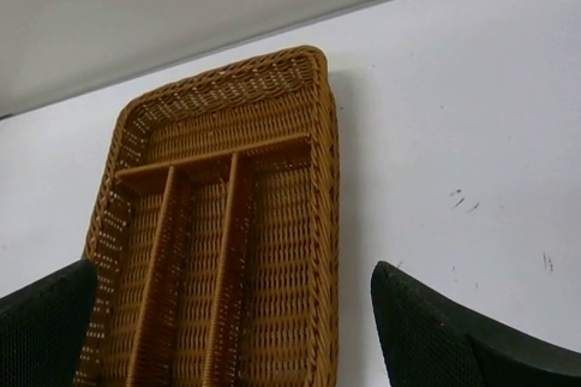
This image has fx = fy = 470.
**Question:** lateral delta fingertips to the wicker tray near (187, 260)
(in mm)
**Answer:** 67 mm left

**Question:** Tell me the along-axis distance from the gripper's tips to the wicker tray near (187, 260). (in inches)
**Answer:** 9 in

